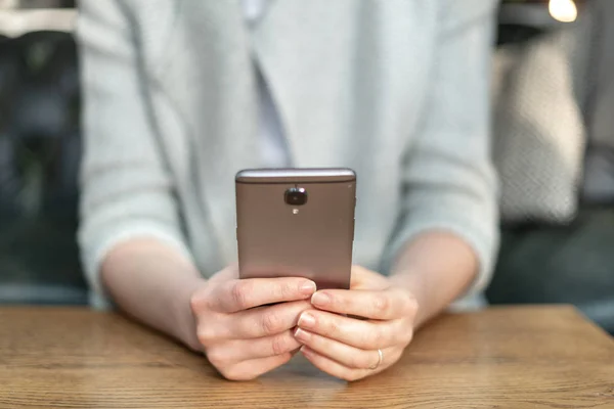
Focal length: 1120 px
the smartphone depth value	706 millimetres
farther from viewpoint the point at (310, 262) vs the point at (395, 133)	The point at (395, 133)
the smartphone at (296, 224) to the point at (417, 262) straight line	192 millimetres
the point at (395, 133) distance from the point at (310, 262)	282 millimetres
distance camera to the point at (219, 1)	950 millimetres
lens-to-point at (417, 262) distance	870 millimetres
